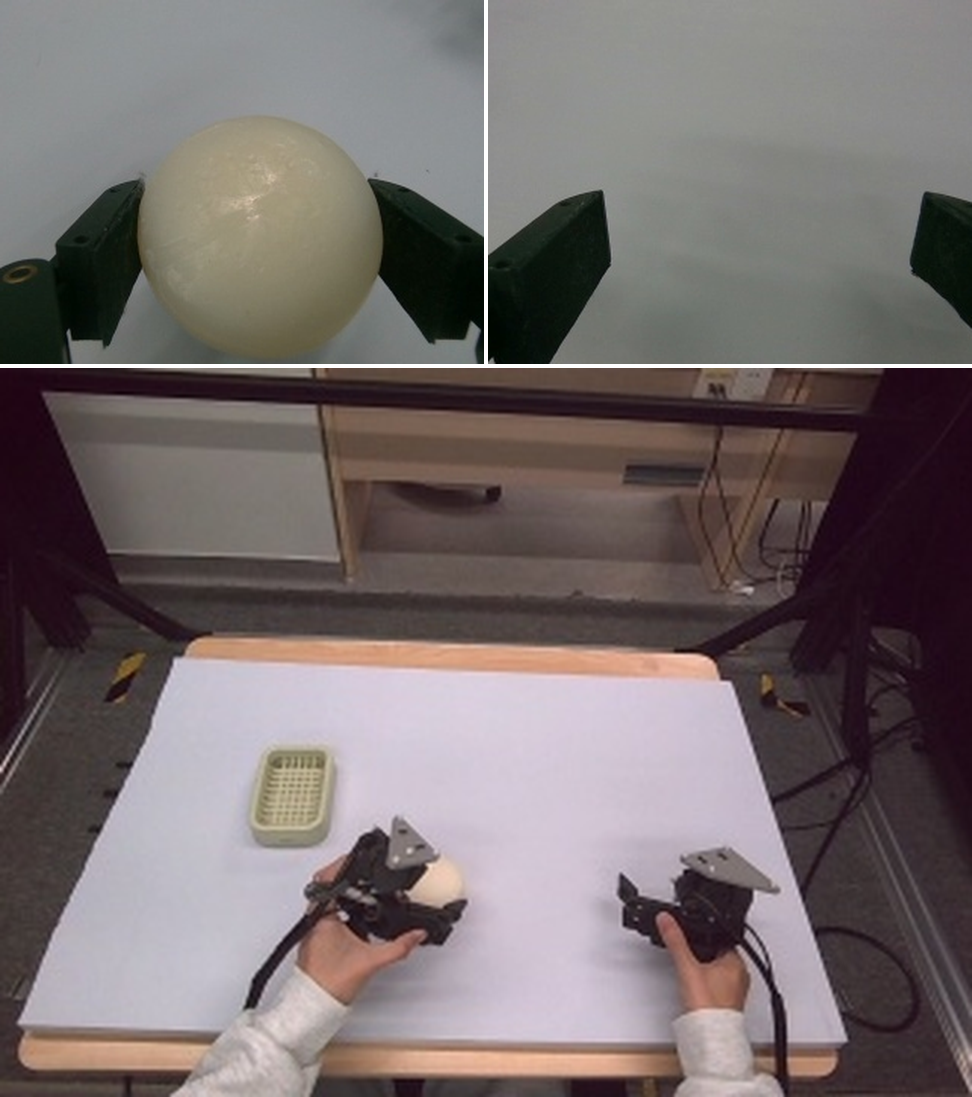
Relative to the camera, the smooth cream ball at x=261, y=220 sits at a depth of 7.4 cm.
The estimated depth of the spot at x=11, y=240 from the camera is 13.8 cm.
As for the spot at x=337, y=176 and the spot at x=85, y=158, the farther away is the spot at x=85, y=158.
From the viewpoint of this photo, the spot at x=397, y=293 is 8.7 cm away.
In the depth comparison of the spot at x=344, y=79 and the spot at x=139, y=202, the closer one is the spot at x=139, y=202.
